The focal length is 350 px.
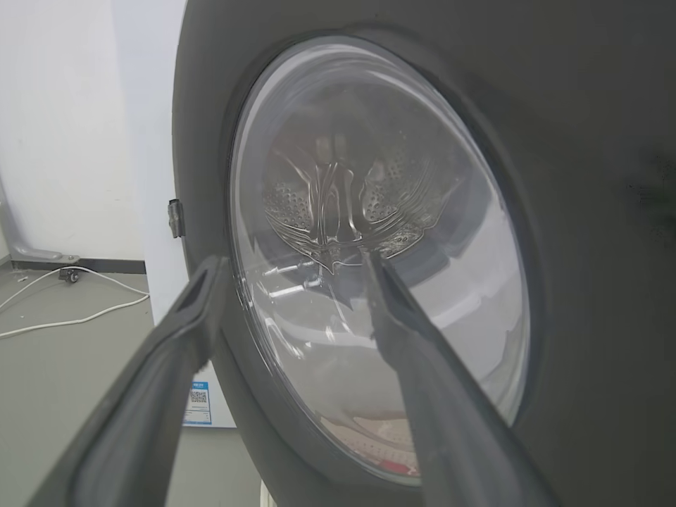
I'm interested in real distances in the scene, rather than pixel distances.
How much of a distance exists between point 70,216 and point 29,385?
1.799 ft

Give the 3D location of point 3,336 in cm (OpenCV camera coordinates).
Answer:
(-86.0, 21.6, 78.7)

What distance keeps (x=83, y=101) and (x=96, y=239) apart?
1.419ft

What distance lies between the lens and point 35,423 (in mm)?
602

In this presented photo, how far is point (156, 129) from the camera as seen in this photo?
38.3cm

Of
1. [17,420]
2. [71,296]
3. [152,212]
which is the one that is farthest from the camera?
[71,296]

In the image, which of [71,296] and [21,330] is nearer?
[21,330]

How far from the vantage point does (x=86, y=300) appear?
3.151 feet

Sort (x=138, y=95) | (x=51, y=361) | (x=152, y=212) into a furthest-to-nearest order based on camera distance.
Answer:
(x=51, y=361) → (x=152, y=212) → (x=138, y=95)

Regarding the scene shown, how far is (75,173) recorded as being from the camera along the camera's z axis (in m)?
0.937

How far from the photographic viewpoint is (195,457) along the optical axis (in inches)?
23.39

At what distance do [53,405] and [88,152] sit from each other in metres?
0.680

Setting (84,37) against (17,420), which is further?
(84,37)

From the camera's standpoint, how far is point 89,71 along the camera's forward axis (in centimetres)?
81.8

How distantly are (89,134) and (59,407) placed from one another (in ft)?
2.330

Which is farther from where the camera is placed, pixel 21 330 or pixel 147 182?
pixel 21 330

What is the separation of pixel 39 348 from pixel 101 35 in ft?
2.632

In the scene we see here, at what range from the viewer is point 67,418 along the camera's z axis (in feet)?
2.046

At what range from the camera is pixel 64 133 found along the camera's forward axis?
881 millimetres

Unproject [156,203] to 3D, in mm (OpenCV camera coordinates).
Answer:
(-232, -64, 419)

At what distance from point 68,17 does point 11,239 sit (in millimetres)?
699

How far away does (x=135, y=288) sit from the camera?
103.4cm

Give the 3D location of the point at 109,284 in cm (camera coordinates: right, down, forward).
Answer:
(-73.9, 10.1, 104.6)
